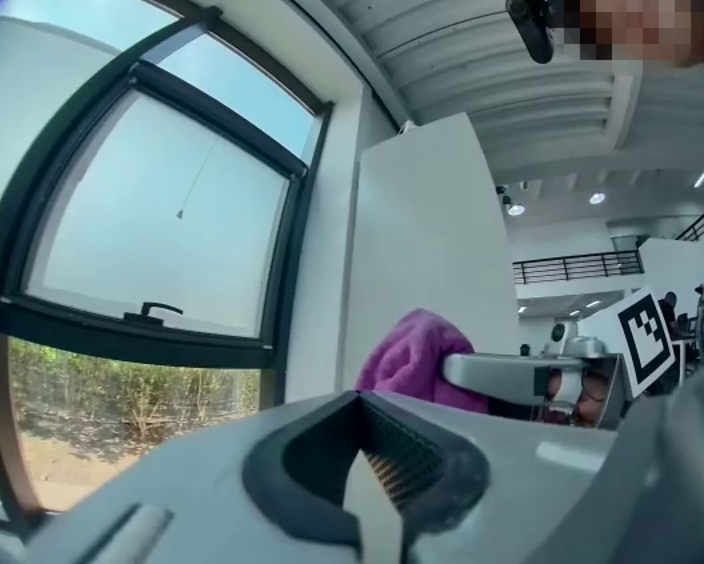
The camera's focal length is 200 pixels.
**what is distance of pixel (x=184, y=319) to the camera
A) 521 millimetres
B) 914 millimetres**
A

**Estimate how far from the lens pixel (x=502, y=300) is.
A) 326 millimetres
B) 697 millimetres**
A

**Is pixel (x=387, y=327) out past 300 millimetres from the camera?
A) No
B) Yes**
B

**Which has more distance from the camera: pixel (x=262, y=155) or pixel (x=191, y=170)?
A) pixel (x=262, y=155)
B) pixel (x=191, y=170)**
A

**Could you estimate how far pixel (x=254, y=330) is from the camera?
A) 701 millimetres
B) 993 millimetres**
A

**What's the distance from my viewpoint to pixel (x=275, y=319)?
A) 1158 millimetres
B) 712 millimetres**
B

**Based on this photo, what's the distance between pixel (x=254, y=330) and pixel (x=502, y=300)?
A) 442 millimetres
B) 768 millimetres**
B

